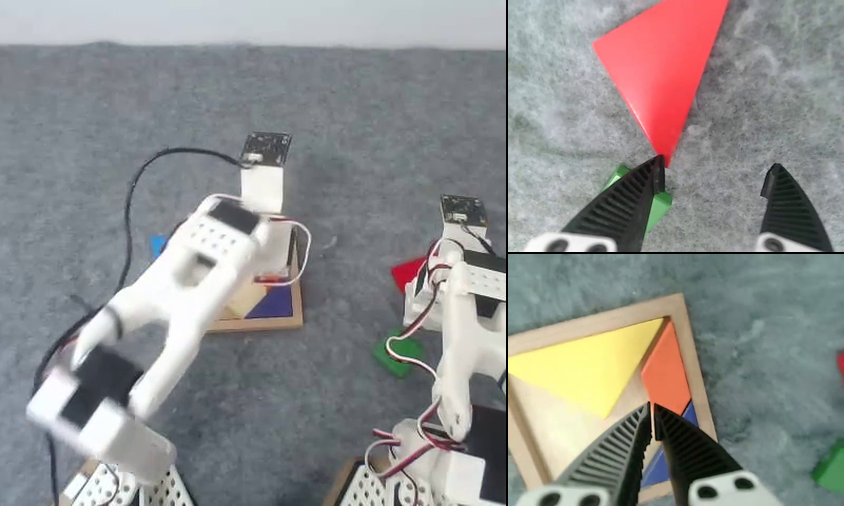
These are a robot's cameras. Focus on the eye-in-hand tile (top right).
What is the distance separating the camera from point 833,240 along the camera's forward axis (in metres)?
0.149

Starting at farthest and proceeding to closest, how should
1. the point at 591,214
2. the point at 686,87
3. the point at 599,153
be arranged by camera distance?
1. the point at 599,153
2. the point at 686,87
3. the point at 591,214

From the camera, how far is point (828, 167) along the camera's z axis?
13.1 centimetres

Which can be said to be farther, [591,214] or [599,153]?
[599,153]

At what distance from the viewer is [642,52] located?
0.105 meters

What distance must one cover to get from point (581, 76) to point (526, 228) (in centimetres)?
10.8

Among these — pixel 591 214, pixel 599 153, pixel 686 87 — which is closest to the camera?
pixel 591 214

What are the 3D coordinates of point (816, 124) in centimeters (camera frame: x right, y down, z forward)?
(7.0, -0.1, 12.3)

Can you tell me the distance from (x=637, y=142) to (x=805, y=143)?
0.294 feet

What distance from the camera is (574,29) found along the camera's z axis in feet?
0.358

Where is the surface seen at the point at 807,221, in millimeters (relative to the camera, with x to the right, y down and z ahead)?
(45, 34, 85)

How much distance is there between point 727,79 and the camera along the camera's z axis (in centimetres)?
11.5

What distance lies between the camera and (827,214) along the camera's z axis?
0.466ft

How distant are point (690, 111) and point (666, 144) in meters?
0.021

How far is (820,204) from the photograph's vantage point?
0.140 m

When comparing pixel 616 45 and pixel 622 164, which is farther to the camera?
pixel 622 164

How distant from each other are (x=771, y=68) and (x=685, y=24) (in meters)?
0.046

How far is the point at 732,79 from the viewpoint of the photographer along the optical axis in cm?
11.5

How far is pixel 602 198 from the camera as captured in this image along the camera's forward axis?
0.303ft

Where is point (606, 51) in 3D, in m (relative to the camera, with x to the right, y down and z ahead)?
(-0.033, -0.034, 0.106)

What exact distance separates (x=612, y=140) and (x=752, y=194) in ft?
0.280
